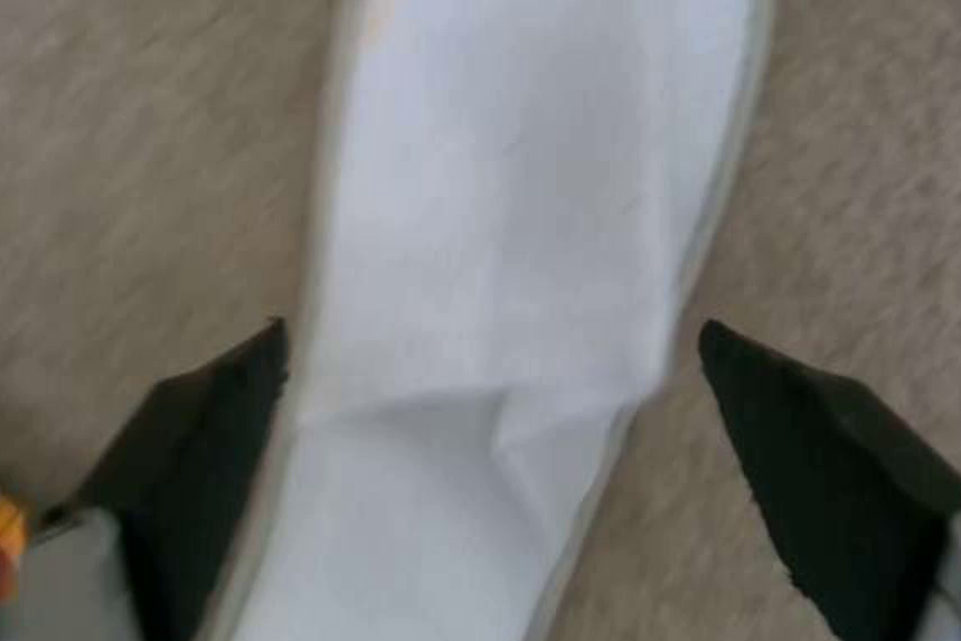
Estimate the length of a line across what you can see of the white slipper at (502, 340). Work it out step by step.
Real span: about 10.6 cm
Edge pixels: (308, 301), (665, 373)
Span in the image = sqrt((665 - 308)^2 + (373 - 301)^2) = 364 px
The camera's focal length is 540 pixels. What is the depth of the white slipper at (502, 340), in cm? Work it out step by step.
Distance from the camera = focal length * real span / span in the image = 540 * 10.6 / 364 = 15.7 cm
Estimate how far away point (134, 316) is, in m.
0.149
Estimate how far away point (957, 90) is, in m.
0.159
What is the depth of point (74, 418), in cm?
15.0
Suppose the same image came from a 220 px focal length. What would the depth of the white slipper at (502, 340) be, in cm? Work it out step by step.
Distance from the camera = focal length * real span / span in the image = 220 * 10.6 / 364 = 6.4 cm
